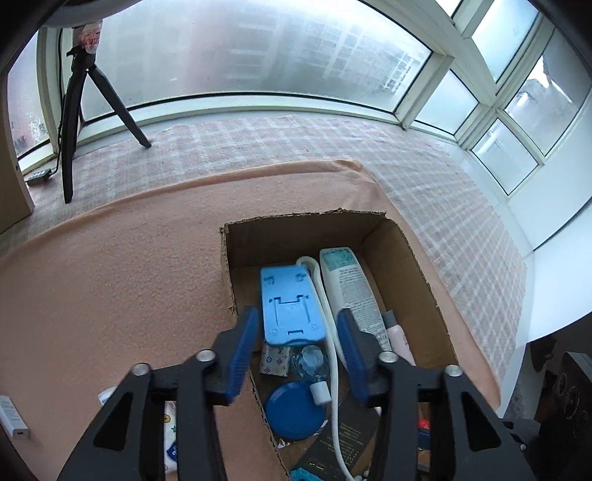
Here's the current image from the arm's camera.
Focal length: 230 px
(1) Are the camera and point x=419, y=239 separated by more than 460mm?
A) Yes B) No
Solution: B
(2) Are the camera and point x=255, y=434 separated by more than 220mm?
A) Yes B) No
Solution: B
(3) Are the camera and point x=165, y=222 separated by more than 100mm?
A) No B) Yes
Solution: B
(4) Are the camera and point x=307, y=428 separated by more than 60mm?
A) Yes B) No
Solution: A
